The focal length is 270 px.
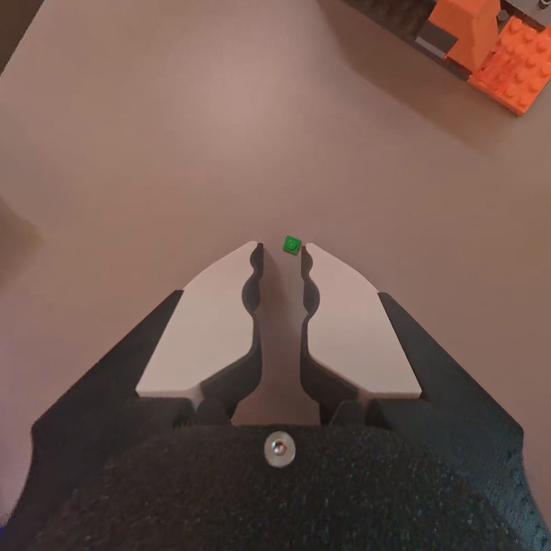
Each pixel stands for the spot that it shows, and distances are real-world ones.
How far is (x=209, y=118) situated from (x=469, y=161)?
0.138m

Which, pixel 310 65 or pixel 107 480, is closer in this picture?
pixel 107 480

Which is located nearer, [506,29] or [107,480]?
[107,480]

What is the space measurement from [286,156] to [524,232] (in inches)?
5.20

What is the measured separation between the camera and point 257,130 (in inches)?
5.49

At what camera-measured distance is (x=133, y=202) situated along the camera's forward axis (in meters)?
0.151

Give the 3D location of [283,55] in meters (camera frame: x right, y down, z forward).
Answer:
(0.004, -0.113, 0.133)

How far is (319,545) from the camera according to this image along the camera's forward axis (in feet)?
0.132

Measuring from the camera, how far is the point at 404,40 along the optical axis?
4.97 inches

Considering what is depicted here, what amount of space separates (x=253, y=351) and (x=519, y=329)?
0.157 metres

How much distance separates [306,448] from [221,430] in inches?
0.64

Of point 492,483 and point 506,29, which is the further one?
point 506,29

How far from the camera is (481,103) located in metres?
0.128

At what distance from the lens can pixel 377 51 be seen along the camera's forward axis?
12.9 centimetres

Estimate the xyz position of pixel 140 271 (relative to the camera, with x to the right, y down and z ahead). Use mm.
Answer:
(-78, -3, 156)

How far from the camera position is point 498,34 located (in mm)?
119

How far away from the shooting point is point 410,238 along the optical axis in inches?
5.57

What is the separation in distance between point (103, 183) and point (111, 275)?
52 millimetres

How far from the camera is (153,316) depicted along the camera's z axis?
0.274ft

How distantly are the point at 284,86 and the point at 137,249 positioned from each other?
0.120 meters

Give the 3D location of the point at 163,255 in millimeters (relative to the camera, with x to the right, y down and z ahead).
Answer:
(-64, -12, 154)
